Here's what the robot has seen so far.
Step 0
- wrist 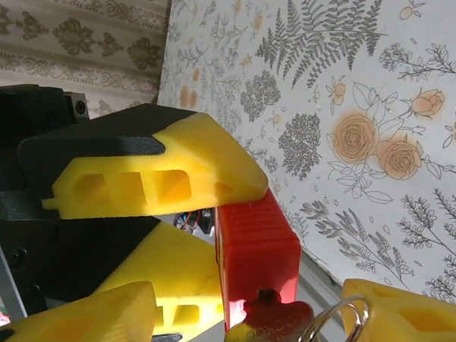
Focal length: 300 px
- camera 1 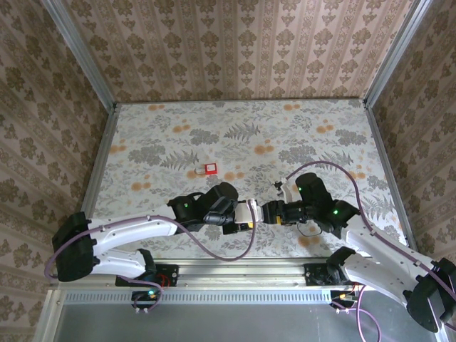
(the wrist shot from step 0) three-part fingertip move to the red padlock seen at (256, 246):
right 0.002 meters, up 0.025 meters and back 0.008 meters
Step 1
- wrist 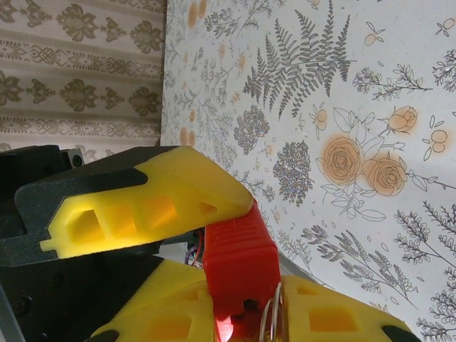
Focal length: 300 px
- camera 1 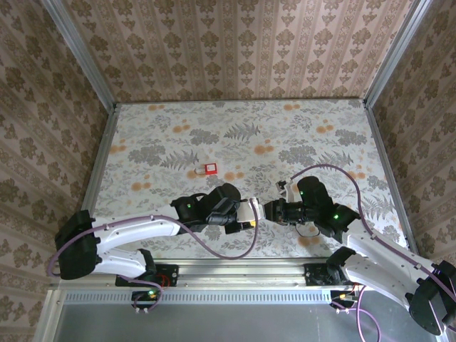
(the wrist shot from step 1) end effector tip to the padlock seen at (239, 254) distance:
0.023 meters
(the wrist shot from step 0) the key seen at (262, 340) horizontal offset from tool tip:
right 0.003 meters
